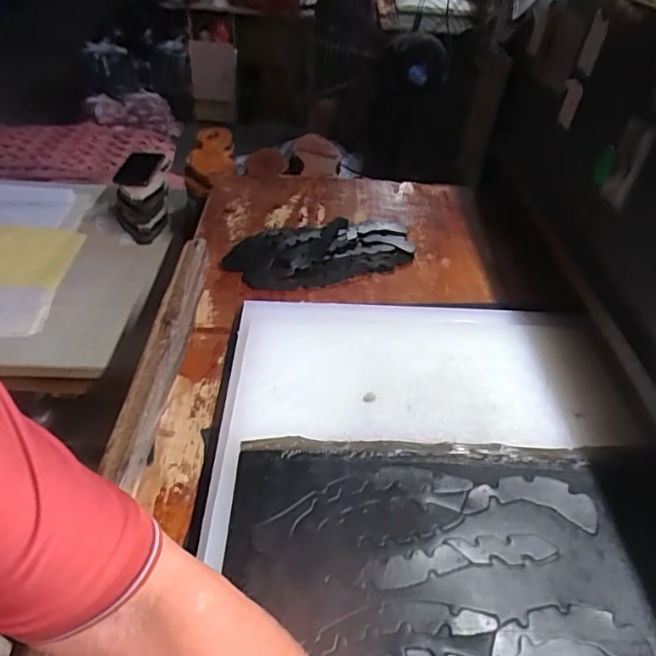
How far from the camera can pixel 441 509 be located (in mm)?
468

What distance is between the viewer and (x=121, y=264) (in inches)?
46.80

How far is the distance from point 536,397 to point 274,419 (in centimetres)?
28.9

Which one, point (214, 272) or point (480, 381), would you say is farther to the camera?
point (214, 272)

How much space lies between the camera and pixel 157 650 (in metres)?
0.281

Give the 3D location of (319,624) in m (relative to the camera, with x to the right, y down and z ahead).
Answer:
(-0.007, 0.217, 0.390)

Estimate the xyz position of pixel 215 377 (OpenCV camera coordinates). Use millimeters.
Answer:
(-137, 60, 647)

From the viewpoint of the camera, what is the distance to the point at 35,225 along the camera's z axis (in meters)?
1.292

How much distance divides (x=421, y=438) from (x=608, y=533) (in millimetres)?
180

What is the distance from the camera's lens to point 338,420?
1.791 feet

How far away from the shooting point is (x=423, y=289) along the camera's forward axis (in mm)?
826

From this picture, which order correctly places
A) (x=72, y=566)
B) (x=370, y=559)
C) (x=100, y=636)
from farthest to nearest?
(x=370, y=559) > (x=100, y=636) > (x=72, y=566)

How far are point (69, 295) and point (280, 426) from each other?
29.55 inches

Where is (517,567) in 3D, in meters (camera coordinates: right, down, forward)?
(0.153, 0.194, 0.433)

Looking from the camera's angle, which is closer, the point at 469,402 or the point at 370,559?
the point at 370,559

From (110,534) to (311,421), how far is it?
0.928 ft

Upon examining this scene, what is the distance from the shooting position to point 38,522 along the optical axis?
9.85 inches

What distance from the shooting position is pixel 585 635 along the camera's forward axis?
395 millimetres

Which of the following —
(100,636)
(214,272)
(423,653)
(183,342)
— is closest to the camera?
(100,636)

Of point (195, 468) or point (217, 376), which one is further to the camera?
point (217, 376)

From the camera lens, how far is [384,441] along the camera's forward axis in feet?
1.717

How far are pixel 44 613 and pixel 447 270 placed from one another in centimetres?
72.2

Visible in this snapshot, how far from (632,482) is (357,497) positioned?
0.837ft
